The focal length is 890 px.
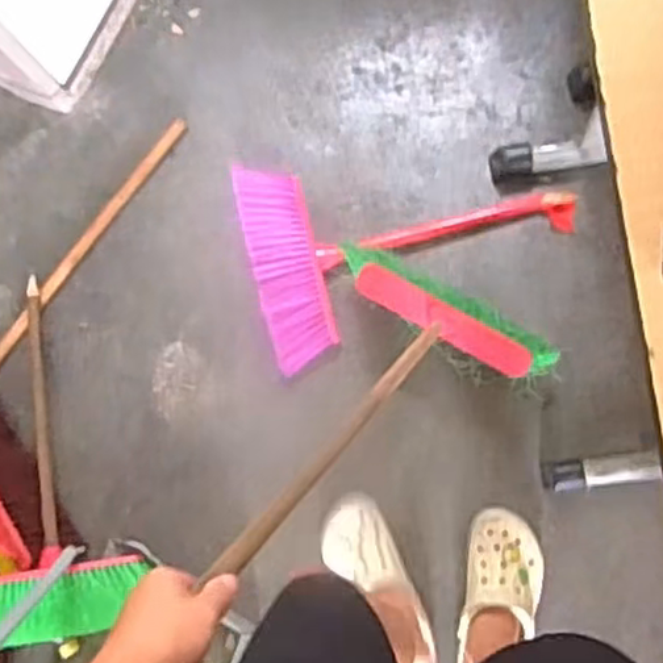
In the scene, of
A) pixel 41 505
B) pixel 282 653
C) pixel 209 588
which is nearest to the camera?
pixel 209 588

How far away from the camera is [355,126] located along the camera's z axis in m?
1.58

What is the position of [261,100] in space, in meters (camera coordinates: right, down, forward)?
(-0.120, -0.391, 1.532)

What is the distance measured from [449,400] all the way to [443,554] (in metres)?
0.26

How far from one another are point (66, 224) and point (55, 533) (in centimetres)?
55.2

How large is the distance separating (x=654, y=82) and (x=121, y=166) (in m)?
1.09

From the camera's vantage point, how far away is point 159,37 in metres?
1.64

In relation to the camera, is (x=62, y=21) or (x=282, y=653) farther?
(x=62, y=21)

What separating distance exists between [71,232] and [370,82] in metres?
0.60

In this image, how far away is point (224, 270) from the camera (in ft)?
5.09

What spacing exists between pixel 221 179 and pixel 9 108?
1.418 feet

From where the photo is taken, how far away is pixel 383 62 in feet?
5.23

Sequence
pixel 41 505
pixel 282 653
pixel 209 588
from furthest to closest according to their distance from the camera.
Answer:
pixel 41 505
pixel 282 653
pixel 209 588

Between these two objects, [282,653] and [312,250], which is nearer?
[282,653]

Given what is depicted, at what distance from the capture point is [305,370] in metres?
1.48

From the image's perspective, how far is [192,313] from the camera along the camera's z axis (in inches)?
60.40

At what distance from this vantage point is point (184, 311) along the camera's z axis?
1.54 metres

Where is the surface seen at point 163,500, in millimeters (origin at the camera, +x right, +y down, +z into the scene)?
(-287, 290, 1508)

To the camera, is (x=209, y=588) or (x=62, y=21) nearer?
(x=209, y=588)

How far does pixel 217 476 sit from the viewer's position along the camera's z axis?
1.52m

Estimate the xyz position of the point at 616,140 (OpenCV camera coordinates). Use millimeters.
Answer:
(245, -164, 767)

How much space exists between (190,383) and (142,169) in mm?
390

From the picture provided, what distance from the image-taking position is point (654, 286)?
73.7 centimetres
